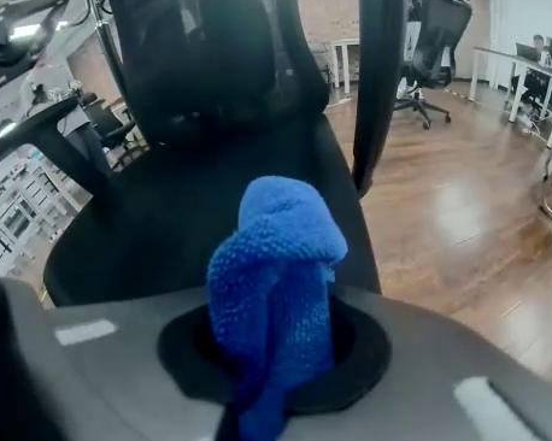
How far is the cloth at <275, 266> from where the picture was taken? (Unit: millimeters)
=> 70 millimeters
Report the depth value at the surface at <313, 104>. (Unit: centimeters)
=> 33.2 centimeters
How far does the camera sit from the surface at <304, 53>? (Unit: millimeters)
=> 251 millimeters
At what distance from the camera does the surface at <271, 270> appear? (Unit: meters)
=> 0.070 meters
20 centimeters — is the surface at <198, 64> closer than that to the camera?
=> no
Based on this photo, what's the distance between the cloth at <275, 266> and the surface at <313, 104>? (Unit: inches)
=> 14.9 inches
